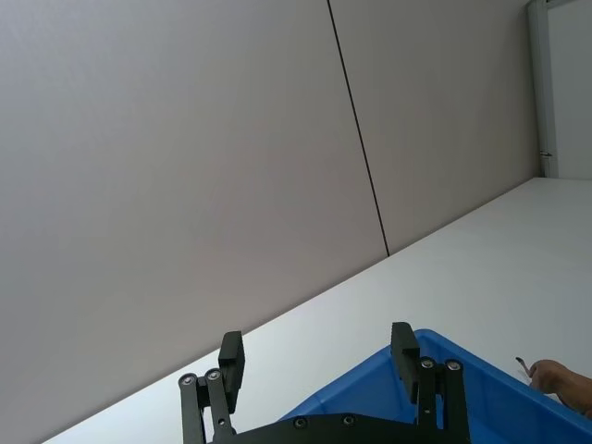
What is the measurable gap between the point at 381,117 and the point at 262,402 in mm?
460

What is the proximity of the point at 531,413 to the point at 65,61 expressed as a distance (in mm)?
556

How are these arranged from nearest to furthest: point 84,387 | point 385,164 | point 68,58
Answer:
point 68,58
point 84,387
point 385,164

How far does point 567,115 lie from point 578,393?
2.017 feet

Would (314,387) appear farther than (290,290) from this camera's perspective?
No

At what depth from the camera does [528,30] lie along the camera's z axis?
70.8 cm

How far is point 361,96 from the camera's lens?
0.58 m

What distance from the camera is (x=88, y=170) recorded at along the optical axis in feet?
1.43

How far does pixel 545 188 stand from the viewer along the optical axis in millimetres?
737

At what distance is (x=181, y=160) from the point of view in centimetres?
48.0

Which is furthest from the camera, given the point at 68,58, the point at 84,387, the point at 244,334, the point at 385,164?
the point at 385,164

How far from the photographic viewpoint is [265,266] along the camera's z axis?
21.81 inches

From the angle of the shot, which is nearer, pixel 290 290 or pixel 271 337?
pixel 271 337

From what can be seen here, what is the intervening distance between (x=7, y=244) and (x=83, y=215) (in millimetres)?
81

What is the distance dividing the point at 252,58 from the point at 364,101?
0.19m

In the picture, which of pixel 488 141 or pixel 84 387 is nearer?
pixel 84 387

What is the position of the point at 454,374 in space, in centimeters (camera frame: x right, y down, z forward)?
(6.6, 6.6, 15.1)

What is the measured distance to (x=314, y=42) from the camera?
537mm

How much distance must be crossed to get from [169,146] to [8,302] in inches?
10.07

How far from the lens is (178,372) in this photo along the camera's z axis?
502mm

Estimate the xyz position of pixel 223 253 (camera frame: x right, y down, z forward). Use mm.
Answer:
(-106, 53, 520)

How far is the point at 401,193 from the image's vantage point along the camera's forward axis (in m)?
0.65

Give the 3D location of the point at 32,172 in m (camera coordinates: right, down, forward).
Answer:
(-0.301, -0.050, 0.411)
